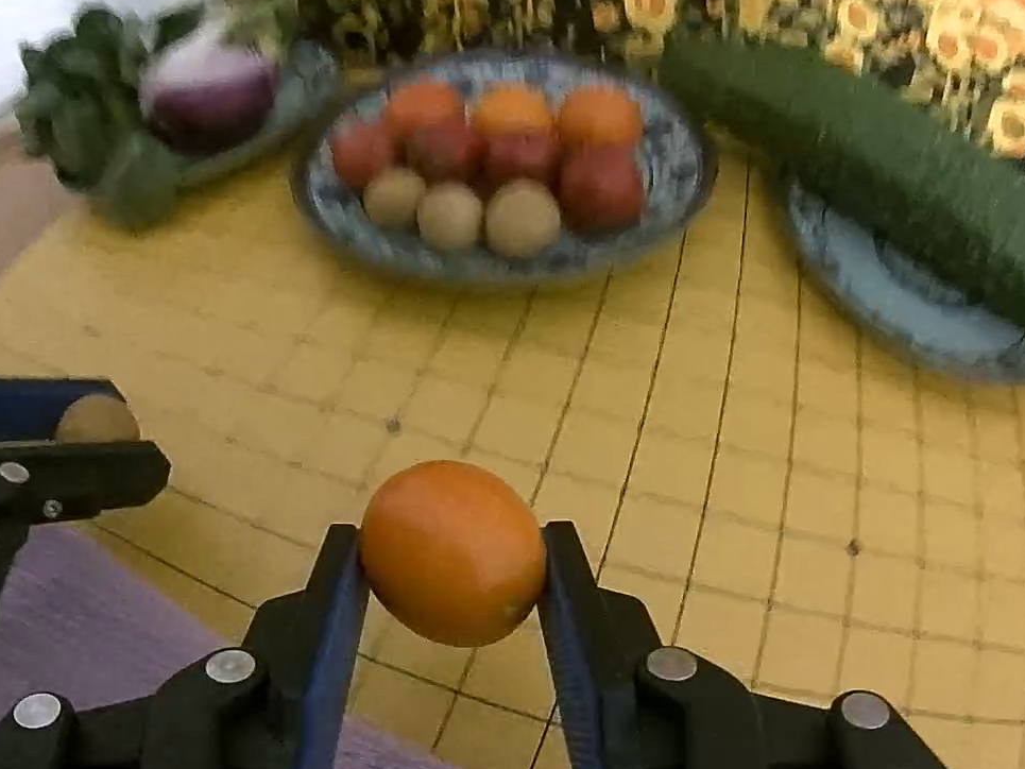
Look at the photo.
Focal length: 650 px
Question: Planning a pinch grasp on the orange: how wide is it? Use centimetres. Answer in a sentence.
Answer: The orange is roughly 3.3 cm across.

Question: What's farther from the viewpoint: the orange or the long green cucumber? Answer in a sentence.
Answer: Comparing the long green cucumber and the orange, the more distant object is the long green cucumber.

